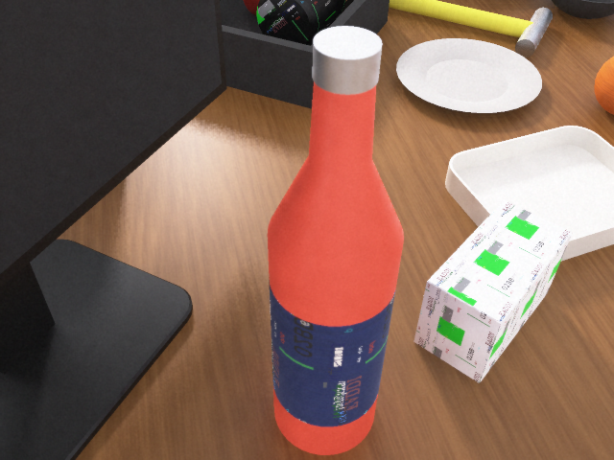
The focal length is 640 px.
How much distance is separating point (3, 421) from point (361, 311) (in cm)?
28.9

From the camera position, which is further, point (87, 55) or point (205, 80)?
point (205, 80)

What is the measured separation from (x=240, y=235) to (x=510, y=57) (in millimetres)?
471

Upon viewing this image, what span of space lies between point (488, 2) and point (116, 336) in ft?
2.582

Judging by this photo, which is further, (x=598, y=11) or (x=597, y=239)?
(x=598, y=11)

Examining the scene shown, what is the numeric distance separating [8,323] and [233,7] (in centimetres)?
64.8

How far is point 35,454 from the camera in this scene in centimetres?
44.7

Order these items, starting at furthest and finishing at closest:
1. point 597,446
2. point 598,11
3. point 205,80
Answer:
point 598,11
point 205,80
point 597,446

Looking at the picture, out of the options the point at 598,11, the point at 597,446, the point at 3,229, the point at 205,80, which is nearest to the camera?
the point at 3,229

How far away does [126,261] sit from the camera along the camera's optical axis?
59.4cm

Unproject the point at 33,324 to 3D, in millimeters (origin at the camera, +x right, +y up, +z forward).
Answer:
(-215, -74, 504)

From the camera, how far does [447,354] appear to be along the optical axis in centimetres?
51.1

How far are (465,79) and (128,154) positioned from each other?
0.482 meters

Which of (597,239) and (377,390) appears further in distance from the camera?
(597,239)

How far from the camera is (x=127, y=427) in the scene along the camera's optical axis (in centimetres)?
47.3

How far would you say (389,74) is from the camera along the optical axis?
33.13 inches

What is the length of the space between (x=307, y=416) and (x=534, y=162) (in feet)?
1.388

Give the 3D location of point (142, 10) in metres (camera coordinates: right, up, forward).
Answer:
(-0.124, 0.165, 0.483)

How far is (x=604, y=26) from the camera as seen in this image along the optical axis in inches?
37.37

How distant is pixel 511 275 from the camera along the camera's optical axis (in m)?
0.484

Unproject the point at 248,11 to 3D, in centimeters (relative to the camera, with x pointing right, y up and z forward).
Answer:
(-8.7, 32.6, 95.9)

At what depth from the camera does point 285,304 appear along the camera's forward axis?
36.1 cm

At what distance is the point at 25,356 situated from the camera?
0.505 m
